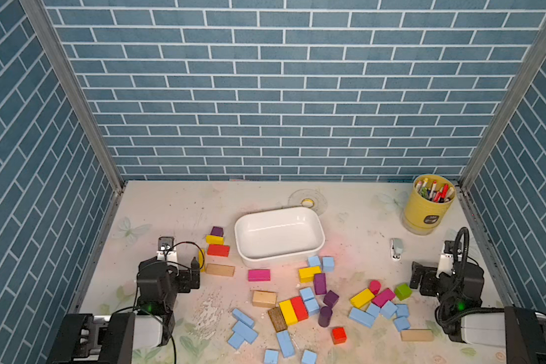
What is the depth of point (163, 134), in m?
1.116
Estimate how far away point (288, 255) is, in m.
0.977
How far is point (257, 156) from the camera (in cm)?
119.0
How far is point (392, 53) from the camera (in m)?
0.932
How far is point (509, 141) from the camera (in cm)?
106.0
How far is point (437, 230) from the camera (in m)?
1.104
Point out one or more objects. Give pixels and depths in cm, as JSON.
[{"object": "blue long block", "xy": [287, 347], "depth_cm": 87.5}, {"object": "purple cylinder block", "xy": [324, 318], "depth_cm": 91.8}, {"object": "dark wood block", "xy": [277, 318], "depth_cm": 91.7}, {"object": "small grey clip", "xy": [397, 248], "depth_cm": 102.9}, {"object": "red cube block", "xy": [338, 334], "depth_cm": 90.6}, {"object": "yellow pen cup", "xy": [433, 196], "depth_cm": 106.8}]
